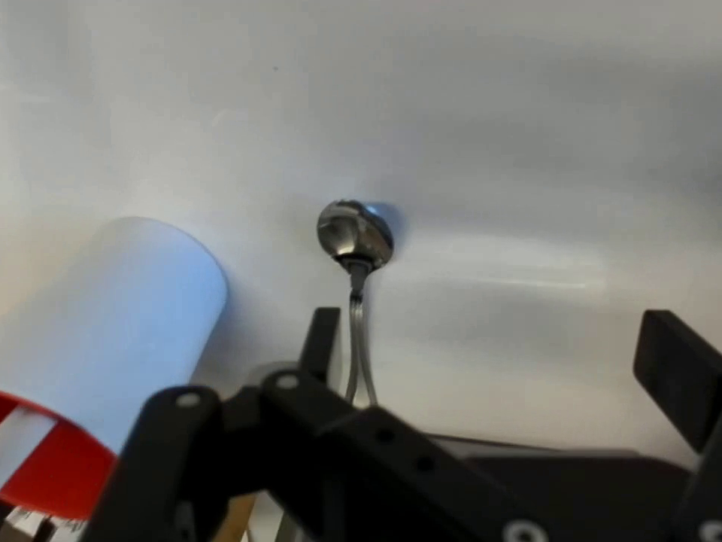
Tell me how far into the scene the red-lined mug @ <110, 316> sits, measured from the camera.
From the lens, the red-lined mug @ <110, 316> is about 22.9 cm away.
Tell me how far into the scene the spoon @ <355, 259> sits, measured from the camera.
From the lens, the spoon @ <355, 259> is about 25.2 cm away.
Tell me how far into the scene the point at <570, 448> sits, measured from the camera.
From the lens, the point at <570, 448> is about 32.5 cm away.
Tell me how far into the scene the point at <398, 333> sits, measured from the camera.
From the lens, the point at <398, 333> is about 29.3 cm away.
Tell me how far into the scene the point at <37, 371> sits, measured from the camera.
From the lens, the point at <37, 371> is about 19.8 cm away.
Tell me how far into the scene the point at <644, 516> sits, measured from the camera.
From the lens, the point at <644, 516> is about 8.5 cm away.
